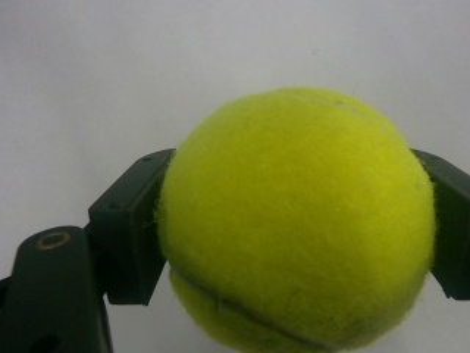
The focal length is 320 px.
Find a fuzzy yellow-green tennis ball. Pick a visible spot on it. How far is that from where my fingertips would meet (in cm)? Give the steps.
Where the fingertips would meet: at (289, 194), depth ≈ 11.2 cm
Fuzzy yellow-green tennis ball: at (297, 212), depth ≈ 6.4 cm
Ahead = object depth - fingertip depth = 6.4 - 11.2 = -4.8 cm
Right of the fingertips ≈ -0.2 cm
Down from the fingertips ≈ 0.1 cm
Distance = sqrt(ahead^2 + right^2 + down^2) = sqrt((-4.8)^2 + (-0.2)^2 + 0.1^2) = 4.8 cm
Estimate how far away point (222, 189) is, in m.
0.068
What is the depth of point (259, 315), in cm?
6.5
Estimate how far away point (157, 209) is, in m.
0.082
